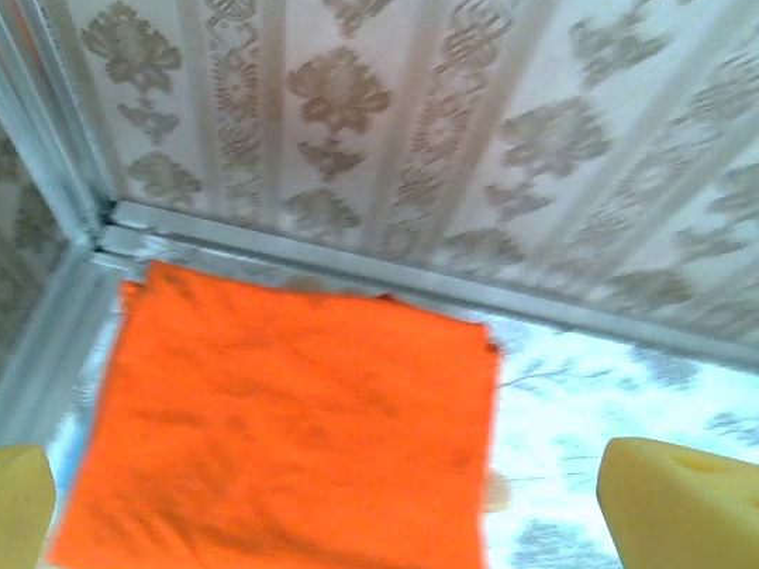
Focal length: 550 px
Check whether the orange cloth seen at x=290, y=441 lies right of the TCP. No.
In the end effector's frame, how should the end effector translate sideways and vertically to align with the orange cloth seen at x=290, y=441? 17 mm left, then 189 mm down.
